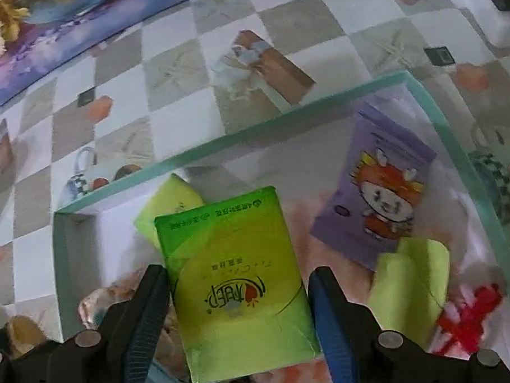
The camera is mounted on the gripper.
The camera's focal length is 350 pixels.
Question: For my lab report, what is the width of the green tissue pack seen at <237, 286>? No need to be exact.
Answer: 2 inches

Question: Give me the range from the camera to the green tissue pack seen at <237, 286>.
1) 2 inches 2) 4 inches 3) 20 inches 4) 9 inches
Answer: 2)

